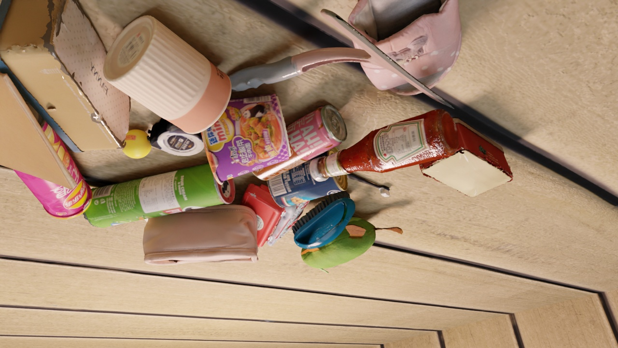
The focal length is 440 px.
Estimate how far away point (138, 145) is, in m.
0.589
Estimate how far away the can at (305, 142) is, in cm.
63.1
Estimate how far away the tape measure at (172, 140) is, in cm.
60.6
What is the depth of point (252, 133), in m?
0.513
